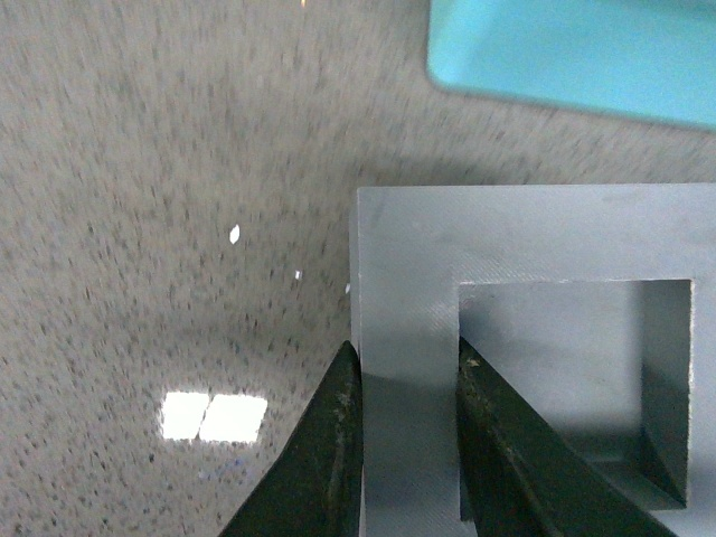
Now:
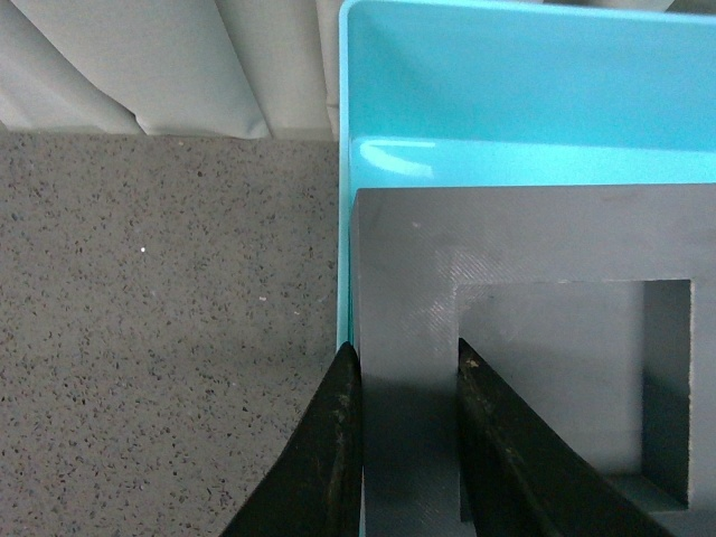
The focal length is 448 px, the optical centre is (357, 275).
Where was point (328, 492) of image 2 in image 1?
on the gripper
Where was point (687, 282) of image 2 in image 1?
moved
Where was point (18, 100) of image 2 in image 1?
out of view
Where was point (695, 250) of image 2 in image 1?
moved
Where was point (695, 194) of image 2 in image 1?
moved
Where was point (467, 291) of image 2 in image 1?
moved
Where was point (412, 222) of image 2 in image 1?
moved
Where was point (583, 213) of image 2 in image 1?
moved
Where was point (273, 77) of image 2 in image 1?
out of view
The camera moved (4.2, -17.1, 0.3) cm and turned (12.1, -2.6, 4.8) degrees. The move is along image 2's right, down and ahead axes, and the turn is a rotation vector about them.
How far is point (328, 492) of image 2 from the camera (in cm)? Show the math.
Match in image 1: it moves with the camera, so can't triangulate
Depth by eye ≈ 6.0 cm
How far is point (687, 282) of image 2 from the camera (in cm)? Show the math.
Match in image 1: it moved, so can't triangulate
Depth by eye ≈ 9.4 cm
